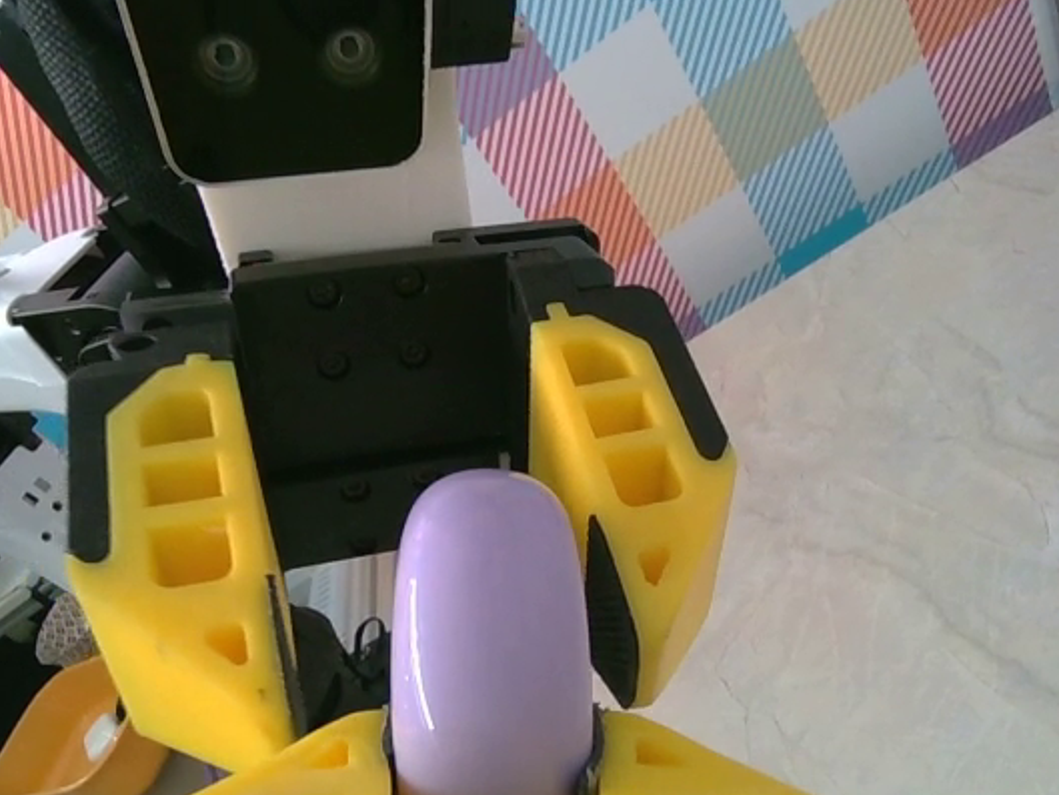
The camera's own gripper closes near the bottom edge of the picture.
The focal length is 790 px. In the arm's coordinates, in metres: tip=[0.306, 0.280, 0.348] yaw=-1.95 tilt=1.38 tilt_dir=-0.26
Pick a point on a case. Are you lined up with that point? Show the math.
Case: pixel (487, 675)
Where the gripper would land if lowered vertically: (495, 764)
Gap right in the image: about 0.013 m
Gap up in the image: about -0.006 m (measured in the arm's xy plane; from this camera angle, the point appears above the landing spot)
Image right, in the arm's axes = (cos(yaw), sin(yaw)) = (cos(-1.95), sin(-1.95)) = (-0.370, -0.929)
Image up, in the arm's axes = (-sin(yaw), cos(yaw)) = (0.929, -0.370)
Move = gap right * image right + gap up * image up = 0.013 * (-0.370, -0.929) + (-0.006) * (0.929, -0.370) = (-0.010, -0.010) m
New position = tip + move = (0.306, 0.280) + (-0.010, -0.010) = (0.296, 0.270) m
Distance to move = sqrt((-0.010)^2 + (-0.010)^2) = 0.014 m
Lined up (within 0.02 m)? 0.014 < 0.02, so yes
